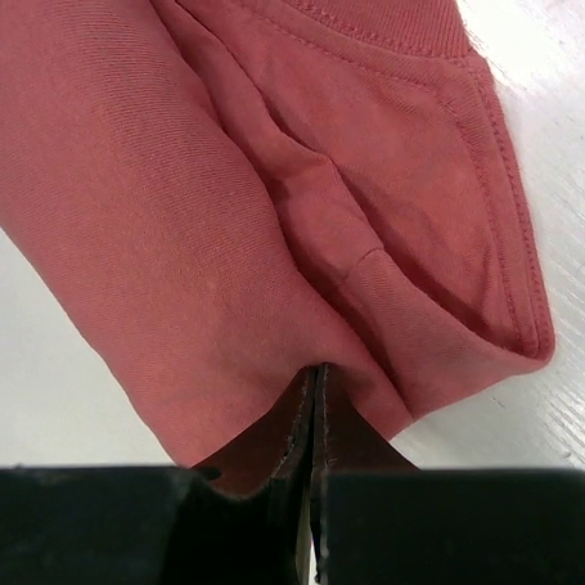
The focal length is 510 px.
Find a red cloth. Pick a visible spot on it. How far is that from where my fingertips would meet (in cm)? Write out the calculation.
Where the fingertips would meet: at (318, 378), depth ~ 14.9 cm
Red cloth: at (252, 189), depth ~ 14.4 cm
Ahead = object depth - fingertip depth = 14.4 - 14.9 = -0.5 cm
Right of the fingertips ~ -1.9 cm
Down from the fingertips ~ -5.4 cm
Straight-line distance = sqrt(ahead**2 + right**2 + down**2) = sqrt((-0.5)**2 + (-1.9)**2 + (-5.4)**2) = 5.7 cm
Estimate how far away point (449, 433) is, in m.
0.171
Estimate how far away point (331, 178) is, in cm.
14.7
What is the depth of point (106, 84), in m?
0.133
